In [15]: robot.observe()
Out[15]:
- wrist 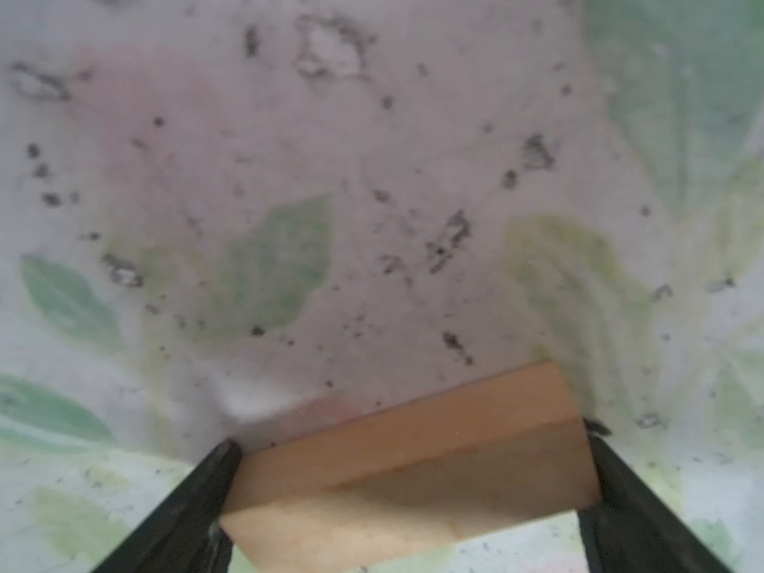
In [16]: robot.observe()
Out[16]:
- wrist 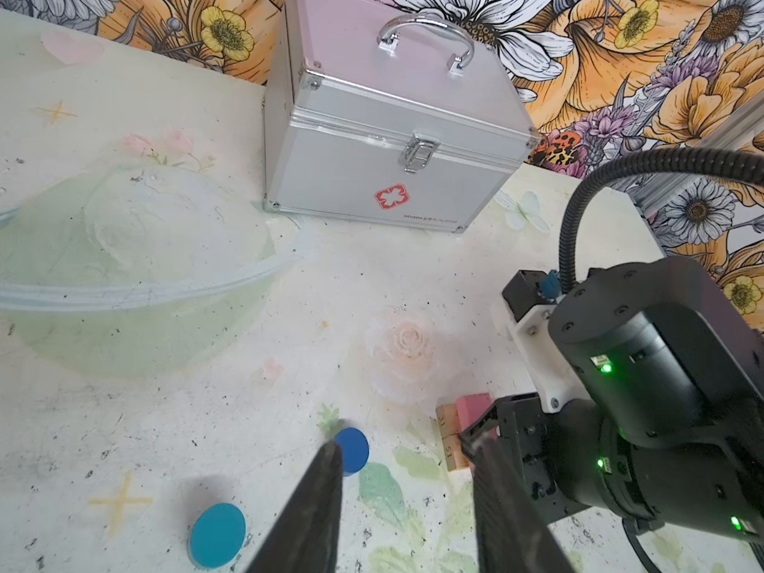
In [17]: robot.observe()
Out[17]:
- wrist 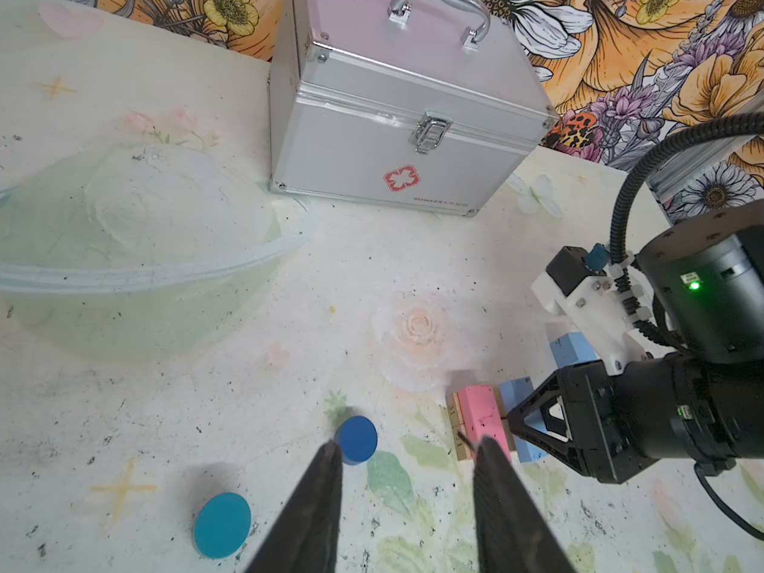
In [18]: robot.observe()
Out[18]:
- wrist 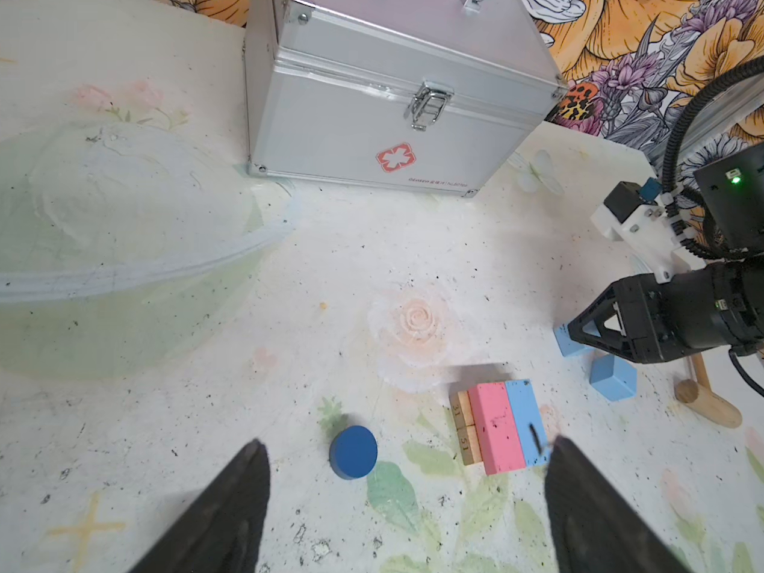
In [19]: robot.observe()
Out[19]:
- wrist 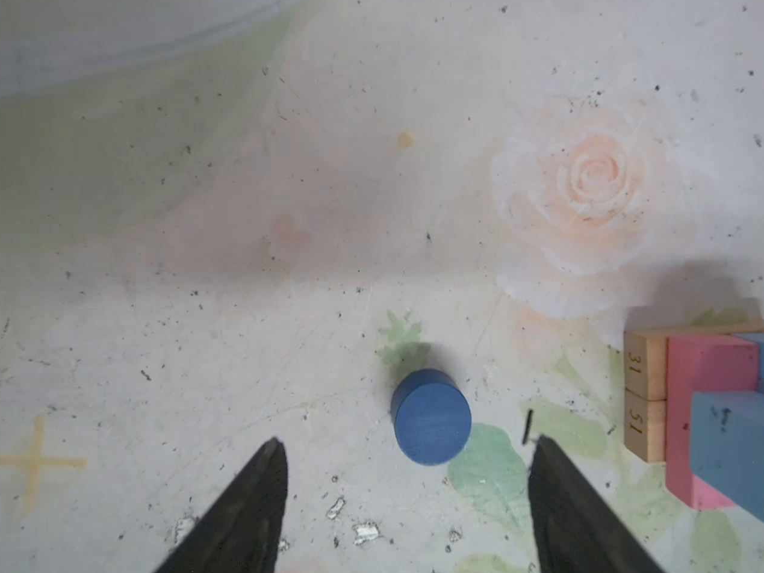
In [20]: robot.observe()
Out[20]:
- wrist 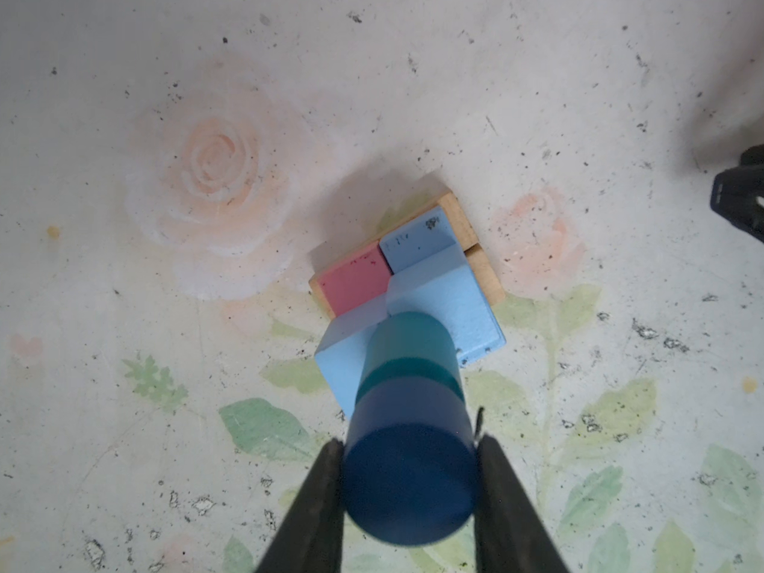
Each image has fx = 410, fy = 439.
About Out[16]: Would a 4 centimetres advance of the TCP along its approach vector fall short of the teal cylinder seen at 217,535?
Yes.
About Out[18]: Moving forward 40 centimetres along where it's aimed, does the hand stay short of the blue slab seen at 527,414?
No.
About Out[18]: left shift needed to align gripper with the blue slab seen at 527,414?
No.
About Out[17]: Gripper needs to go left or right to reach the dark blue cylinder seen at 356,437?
Left.
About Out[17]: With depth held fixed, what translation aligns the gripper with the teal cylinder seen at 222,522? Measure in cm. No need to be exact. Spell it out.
Left: eleven centimetres / down: fifteen centimetres.
